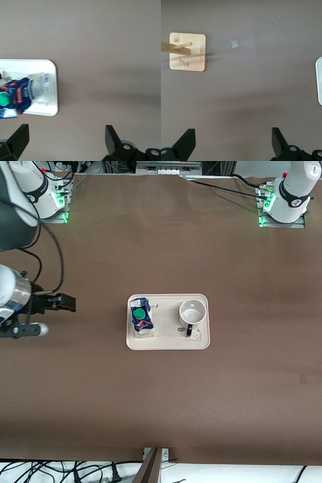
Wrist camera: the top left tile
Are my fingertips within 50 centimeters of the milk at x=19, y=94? yes
